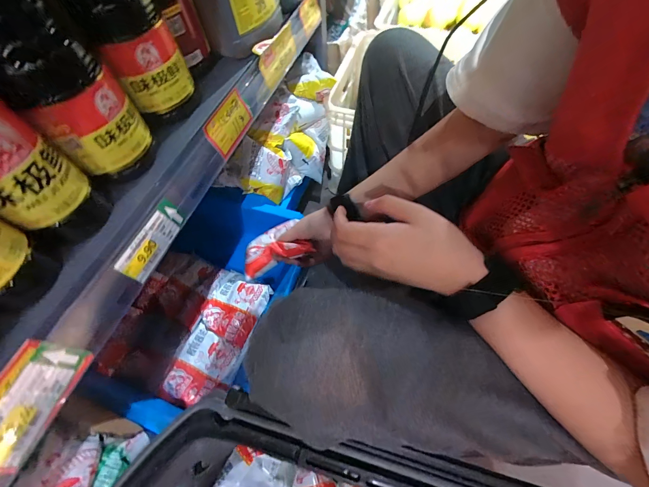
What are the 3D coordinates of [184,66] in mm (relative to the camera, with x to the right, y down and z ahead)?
(-183, -230, 368)

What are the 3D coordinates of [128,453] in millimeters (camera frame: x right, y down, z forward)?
(-243, 261, 351)

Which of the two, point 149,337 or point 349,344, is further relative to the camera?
point 149,337

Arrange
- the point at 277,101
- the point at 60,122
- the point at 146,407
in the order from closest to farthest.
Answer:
the point at 60,122
the point at 146,407
the point at 277,101

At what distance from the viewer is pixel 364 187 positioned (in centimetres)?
38.2

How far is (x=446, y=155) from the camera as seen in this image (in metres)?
0.345

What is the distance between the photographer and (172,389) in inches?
18.94

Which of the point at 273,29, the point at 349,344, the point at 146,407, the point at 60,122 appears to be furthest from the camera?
the point at 273,29

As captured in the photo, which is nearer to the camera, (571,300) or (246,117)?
(571,300)

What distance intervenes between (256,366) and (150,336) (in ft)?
1.454

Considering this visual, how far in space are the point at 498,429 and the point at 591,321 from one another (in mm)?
116

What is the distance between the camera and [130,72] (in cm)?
32.2

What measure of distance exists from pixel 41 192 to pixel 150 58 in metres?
0.188

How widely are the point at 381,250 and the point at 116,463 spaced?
1.330 ft

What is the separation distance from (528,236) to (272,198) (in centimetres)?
43.8

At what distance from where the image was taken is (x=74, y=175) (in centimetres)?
28.1

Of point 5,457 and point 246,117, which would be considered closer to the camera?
point 5,457

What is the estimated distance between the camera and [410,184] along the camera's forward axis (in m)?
0.364

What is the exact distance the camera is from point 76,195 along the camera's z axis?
0.279 meters

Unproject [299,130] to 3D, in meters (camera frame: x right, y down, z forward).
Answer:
(-0.057, -0.253, 0.632)

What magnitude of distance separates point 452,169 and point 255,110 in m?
0.313

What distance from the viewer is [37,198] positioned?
25.1cm

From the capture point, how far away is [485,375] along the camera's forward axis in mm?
216
